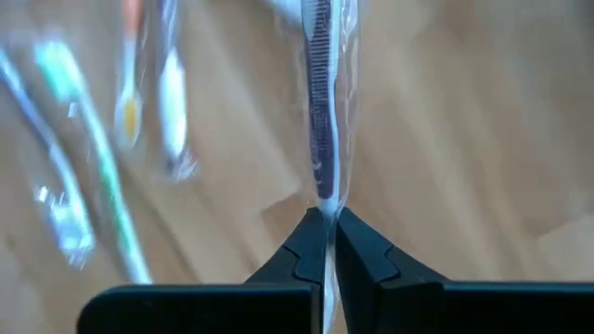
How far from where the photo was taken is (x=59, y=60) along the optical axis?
0.171 m

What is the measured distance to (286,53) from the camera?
181 millimetres

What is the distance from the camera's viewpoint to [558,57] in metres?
0.194

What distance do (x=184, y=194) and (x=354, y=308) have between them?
0.140 m

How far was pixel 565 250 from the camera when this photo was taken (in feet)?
0.672

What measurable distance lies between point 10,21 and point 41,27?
15mm

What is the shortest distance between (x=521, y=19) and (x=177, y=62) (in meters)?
0.216

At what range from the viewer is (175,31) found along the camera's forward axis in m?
0.172

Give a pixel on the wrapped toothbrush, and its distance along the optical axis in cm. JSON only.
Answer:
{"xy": [324, 206], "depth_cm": 10.2}

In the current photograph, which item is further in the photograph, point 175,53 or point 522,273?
point 522,273

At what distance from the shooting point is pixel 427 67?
188mm

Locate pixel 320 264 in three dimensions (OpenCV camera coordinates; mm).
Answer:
(4, 21, 65)

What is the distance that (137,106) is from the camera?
0.571ft

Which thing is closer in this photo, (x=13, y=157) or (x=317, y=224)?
(x=317, y=224)

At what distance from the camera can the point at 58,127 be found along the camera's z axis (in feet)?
0.560

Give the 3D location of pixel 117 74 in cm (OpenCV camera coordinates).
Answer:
(-10.7, -5.3, 17.3)

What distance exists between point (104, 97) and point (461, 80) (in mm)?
218
